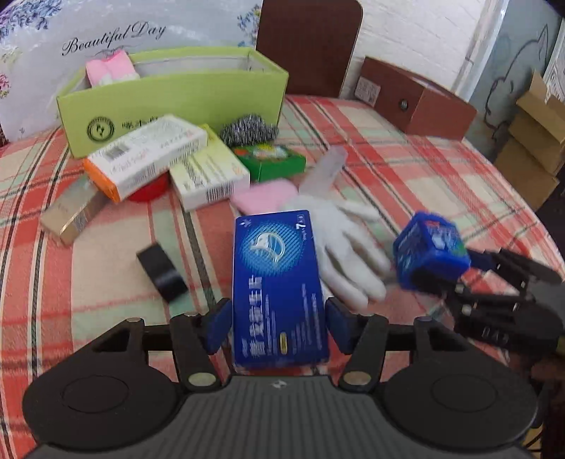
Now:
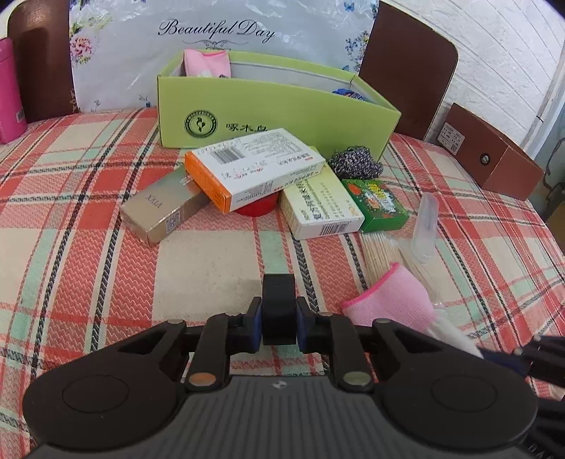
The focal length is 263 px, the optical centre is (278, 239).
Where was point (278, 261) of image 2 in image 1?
[170, 236]
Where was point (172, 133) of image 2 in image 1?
[79, 144]
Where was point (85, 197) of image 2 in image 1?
[16, 218]
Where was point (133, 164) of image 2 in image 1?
[51, 180]
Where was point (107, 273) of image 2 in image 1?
[37, 277]
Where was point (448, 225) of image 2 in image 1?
[360, 173]
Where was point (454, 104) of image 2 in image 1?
[366, 58]
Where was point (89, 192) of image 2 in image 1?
[19, 214]
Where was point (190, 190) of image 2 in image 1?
[92, 190]
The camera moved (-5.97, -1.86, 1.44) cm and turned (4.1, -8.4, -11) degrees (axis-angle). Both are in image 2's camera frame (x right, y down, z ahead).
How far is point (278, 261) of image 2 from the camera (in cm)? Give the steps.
Match in image 1: (170, 236)
Lens distortion: too large to triangulate
Depth ≈ 20.6 cm
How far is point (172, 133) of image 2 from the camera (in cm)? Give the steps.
Match in image 1: (79, 144)
Lens distortion: too large to triangulate
Depth ≈ 25.8 cm
